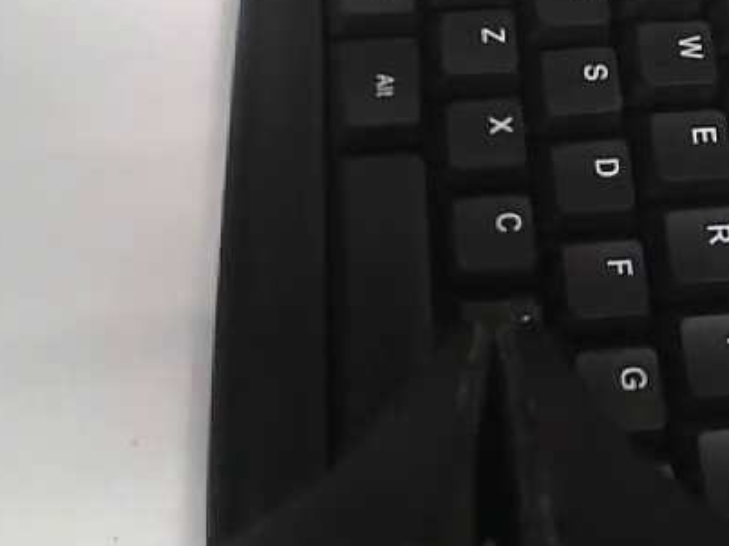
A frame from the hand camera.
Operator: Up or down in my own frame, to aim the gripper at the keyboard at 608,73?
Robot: It's up.
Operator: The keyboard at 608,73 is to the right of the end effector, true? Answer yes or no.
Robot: Yes.
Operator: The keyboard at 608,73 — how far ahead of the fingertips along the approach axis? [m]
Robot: About 0.066 metres along the axis.
